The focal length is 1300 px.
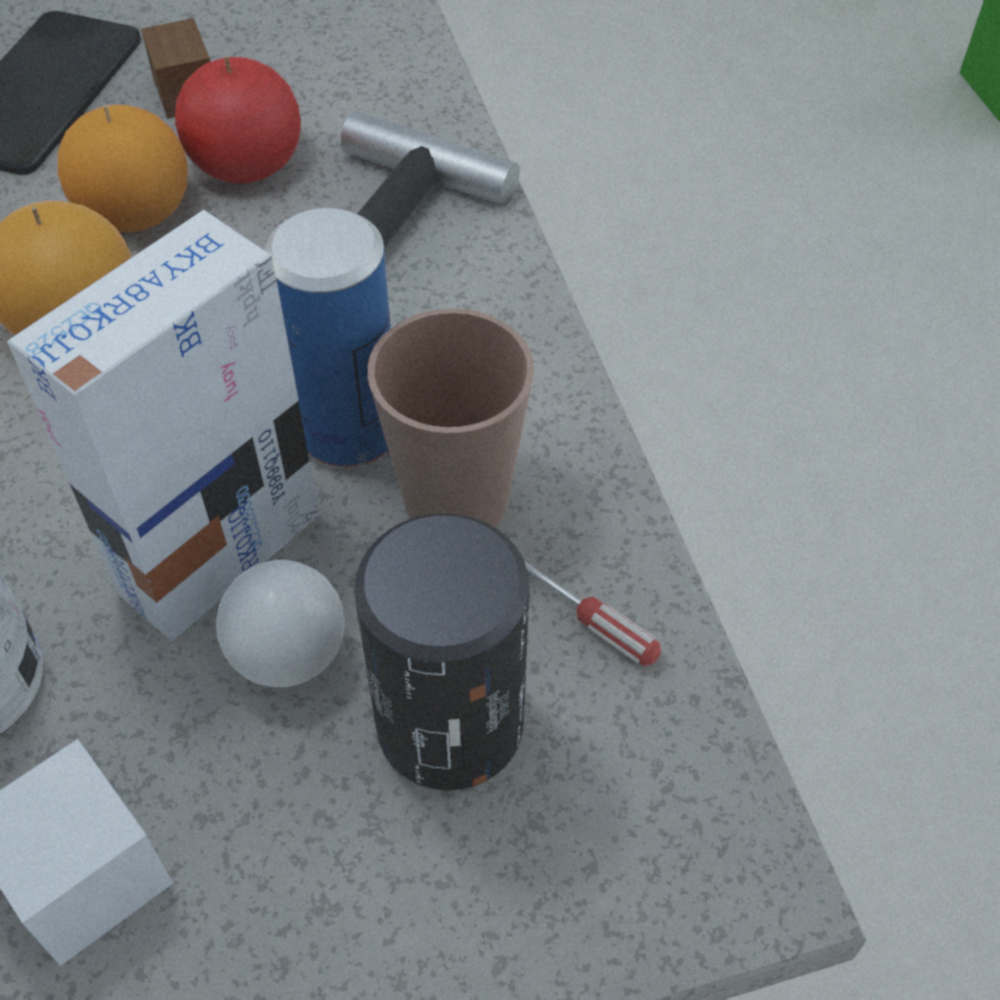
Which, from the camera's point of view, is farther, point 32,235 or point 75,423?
point 32,235

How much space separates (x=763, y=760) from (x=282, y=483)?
25.3 cm

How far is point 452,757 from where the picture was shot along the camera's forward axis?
0.537 m

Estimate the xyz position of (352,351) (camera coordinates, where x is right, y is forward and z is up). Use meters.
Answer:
(-0.068, 0.600, 0.068)

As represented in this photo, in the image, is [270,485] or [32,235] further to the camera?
[32,235]

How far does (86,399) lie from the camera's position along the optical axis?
1.557ft

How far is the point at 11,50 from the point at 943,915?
1.128 m

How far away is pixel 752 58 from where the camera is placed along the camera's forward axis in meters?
2.120

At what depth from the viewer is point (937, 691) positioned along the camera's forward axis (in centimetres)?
143.9

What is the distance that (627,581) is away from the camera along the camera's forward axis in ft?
2.074

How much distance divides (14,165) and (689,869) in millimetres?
581

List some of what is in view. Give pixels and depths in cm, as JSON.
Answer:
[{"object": "cup", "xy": [452, 390], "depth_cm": 63.7}, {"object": "can", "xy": [445, 647], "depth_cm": 47.1}]

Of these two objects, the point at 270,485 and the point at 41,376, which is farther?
the point at 270,485

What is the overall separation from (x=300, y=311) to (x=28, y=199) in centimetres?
30.9

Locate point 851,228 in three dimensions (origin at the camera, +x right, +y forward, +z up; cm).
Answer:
(50.8, 188.2, 39.2)

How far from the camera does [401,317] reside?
0.736 meters

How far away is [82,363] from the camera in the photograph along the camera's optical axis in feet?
1.564

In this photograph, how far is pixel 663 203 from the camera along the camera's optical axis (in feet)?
6.272
